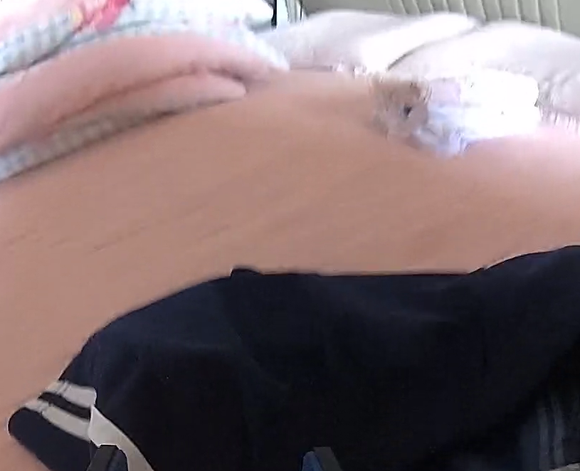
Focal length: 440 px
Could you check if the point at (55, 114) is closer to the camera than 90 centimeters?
yes
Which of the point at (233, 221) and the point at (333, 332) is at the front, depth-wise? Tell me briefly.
The point at (333, 332).
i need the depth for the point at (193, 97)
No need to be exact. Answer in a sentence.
That's 76 centimeters.
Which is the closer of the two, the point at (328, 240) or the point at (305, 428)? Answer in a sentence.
The nearer one is the point at (305, 428).
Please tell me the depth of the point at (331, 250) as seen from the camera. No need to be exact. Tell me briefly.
Around 32 centimeters.
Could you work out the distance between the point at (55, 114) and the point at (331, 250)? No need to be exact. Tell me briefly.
Somewhere around 60 centimeters.
